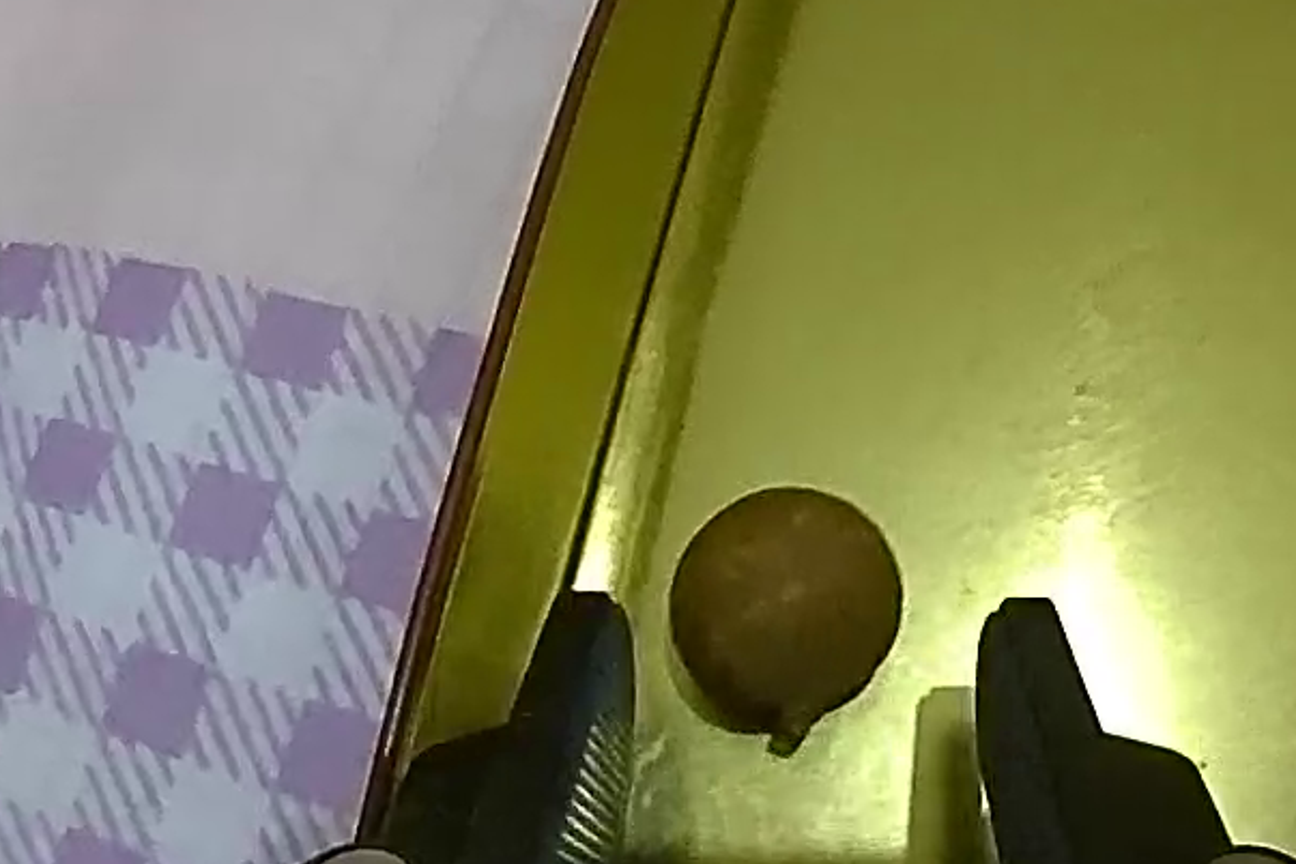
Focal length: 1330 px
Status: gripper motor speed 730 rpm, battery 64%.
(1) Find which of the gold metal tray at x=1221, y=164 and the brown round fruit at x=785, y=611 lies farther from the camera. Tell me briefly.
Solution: The gold metal tray.
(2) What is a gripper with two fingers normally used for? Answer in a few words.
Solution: Grasping and holding objects
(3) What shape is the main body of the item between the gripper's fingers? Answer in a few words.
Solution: Round, like a ball
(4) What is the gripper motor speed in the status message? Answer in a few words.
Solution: 730 rpm
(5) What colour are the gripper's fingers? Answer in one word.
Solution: Black
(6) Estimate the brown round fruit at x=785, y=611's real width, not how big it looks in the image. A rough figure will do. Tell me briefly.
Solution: 3 centimetres wide.
